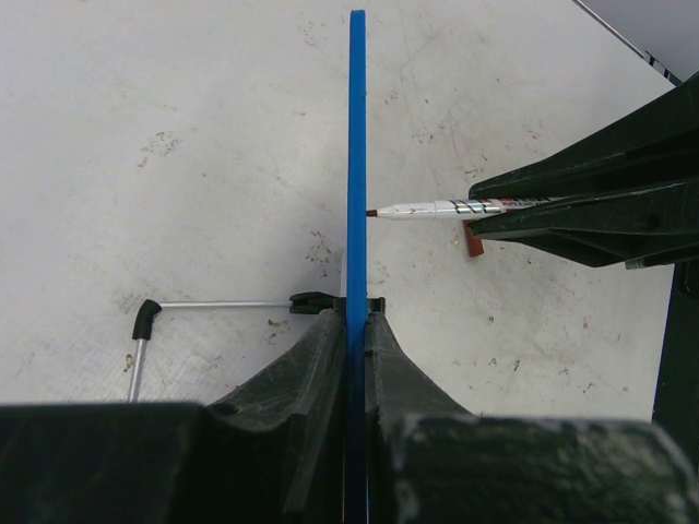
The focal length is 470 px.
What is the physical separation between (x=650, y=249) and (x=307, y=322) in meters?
0.224

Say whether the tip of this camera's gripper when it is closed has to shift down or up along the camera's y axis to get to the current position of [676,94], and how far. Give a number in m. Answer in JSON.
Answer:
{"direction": "up", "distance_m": 0.088}

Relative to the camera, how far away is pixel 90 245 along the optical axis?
316 millimetres

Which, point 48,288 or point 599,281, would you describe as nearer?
point 48,288

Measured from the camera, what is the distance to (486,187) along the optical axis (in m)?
0.237

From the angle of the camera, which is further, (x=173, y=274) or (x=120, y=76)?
(x=120, y=76)

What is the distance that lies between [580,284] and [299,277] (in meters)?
0.283

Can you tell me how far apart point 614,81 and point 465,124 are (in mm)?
269

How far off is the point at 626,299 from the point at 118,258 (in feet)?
1.524

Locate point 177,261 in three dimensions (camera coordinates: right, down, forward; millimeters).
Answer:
(-118, 0, 332)

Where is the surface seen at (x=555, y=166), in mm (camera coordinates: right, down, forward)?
(98, -45, 220)

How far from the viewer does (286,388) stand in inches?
3.36

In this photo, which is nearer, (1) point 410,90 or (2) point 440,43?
(1) point 410,90

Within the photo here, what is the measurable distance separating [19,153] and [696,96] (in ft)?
1.257

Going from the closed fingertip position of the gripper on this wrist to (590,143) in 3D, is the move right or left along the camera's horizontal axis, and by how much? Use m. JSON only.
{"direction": "right", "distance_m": 0.110}

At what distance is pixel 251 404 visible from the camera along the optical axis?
0.076 m

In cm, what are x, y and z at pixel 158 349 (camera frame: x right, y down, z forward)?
(-12.3, 5.7, 31.0)

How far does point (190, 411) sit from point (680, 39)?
864 millimetres

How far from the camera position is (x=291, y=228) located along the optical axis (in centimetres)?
36.9

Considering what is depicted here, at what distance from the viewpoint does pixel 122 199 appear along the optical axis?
0.333 metres

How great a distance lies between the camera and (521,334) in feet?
1.348

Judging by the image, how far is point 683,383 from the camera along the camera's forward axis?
1.498 feet

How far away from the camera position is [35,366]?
0.284 meters

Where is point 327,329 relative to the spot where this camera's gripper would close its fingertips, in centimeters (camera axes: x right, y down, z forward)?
(-0.7, -0.2, -2.7)

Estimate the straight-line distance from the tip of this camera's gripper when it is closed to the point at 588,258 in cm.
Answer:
16.5

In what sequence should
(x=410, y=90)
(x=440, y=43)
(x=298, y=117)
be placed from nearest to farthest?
(x=298, y=117) < (x=410, y=90) < (x=440, y=43)

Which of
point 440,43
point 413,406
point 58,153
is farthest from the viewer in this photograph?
point 440,43
